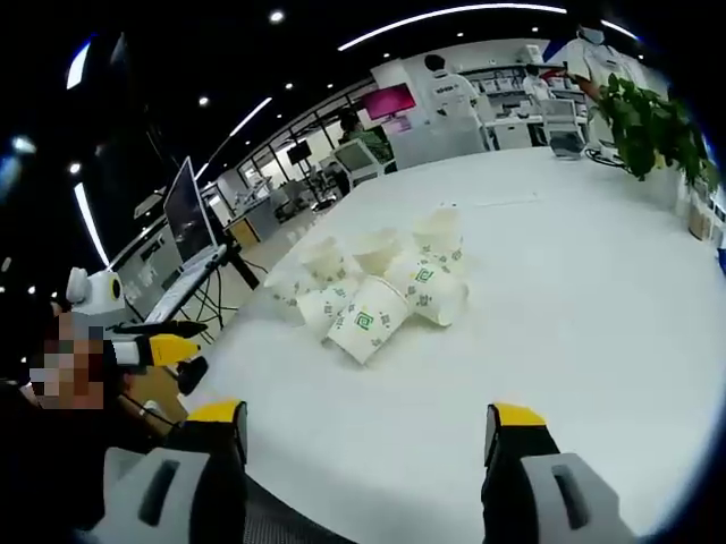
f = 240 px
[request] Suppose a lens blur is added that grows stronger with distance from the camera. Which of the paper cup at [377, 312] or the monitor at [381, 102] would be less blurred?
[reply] the paper cup
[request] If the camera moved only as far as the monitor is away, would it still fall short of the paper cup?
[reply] no
